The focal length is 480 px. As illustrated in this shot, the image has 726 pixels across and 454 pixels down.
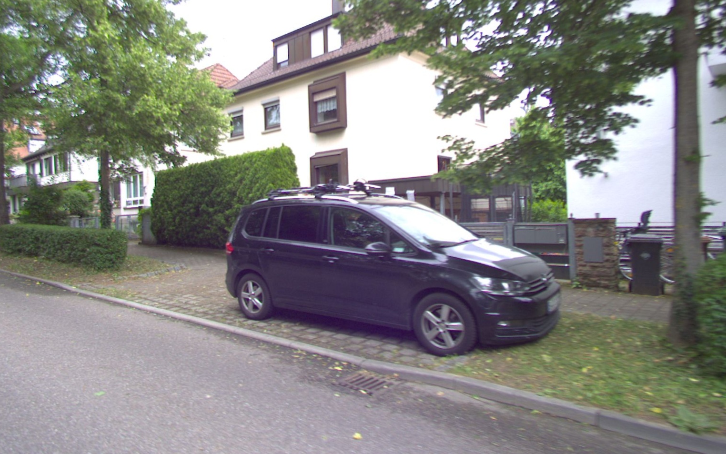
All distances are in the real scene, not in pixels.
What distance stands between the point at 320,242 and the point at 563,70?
3.13 metres

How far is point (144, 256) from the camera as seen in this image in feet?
47.0

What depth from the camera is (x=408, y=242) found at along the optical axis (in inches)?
202

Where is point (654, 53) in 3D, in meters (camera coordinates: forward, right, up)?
(4.33, 2.54, 1.48)

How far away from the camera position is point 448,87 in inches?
176

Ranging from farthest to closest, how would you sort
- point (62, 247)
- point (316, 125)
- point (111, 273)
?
point (316, 125) > point (62, 247) > point (111, 273)

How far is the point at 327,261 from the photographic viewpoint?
5611 millimetres

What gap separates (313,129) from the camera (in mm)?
18215

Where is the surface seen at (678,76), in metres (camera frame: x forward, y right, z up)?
(4.31, 2.71, 1.27)

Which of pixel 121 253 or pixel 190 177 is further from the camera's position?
pixel 190 177

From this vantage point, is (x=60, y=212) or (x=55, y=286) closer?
(x=55, y=286)

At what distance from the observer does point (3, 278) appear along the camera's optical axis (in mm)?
10502

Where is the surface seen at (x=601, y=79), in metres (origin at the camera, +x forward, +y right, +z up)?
(4.29, 2.08, 1.26)

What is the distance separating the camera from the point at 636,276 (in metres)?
7.86

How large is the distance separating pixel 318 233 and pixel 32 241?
10966 millimetres

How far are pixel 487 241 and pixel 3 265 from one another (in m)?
13.1

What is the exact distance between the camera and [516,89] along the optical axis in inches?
172

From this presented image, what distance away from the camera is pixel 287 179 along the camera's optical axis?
12961 mm

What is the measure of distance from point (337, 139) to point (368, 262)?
13184 mm

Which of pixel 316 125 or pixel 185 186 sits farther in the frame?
pixel 316 125

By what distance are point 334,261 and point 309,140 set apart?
13.9m

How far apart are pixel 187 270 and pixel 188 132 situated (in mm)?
3304

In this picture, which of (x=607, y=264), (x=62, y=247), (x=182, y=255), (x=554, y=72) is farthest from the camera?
(x=182, y=255)
